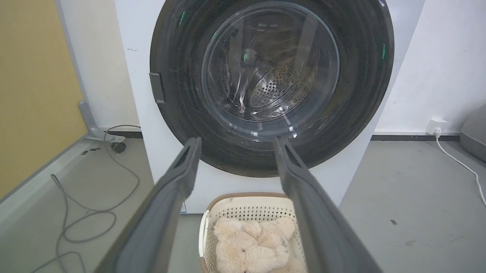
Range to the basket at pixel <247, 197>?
The range from the camera to the basket at pixel <247, 197> is 0.564 meters.
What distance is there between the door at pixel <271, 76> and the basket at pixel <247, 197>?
The real-world distance between the door at pixel <271, 76> and the basket at pixel <247, 197> is approximately 0.358 meters.
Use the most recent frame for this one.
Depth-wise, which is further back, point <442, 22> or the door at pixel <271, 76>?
Comparing the door at pixel <271, 76> and point <442, 22>, the more distant object is point <442, 22>.
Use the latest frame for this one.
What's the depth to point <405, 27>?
Point <405, 27> appears at a camera distance of 0.370 meters.
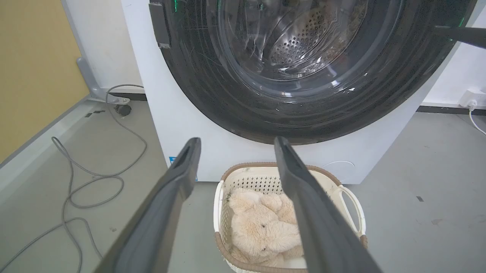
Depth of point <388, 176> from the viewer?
From the lens, point <388, 176> is about 0.684 meters away.
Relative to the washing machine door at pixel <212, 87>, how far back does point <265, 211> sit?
Behind the washing machine door at pixel <212, 87>, at a greater camera distance, sits point <265, 211>, by 0.060 meters.
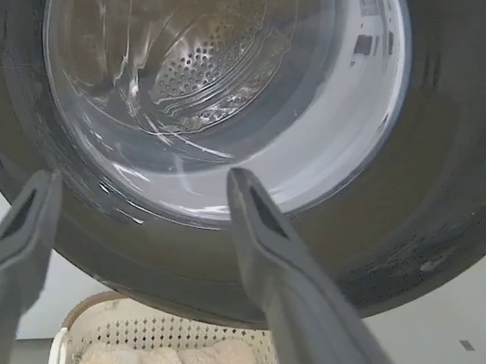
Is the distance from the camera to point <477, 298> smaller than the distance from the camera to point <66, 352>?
no
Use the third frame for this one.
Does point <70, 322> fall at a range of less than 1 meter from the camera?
yes
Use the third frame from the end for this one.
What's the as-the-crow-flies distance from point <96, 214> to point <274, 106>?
Point <274, 106> lies at a distance from point <96, 214> of about 0.736 meters.
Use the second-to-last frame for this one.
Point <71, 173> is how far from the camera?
From the look of it, point <71, 173> is 0.641 meters from the camera.
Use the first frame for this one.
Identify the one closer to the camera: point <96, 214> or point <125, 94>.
From the camera's viewpoint, the closer of point <96, 214> and point <125, 94> is point <96, 214>.
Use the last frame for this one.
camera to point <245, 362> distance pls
Point <245, 362> appears at a camera distance of 0.607 meters.
